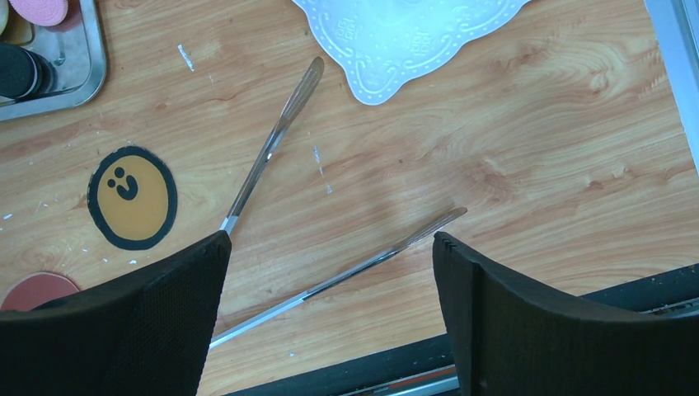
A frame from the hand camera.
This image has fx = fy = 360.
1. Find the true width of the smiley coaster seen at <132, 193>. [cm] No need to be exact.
around 8 cm
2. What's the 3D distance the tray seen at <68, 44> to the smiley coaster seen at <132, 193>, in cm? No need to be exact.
around 14 cm
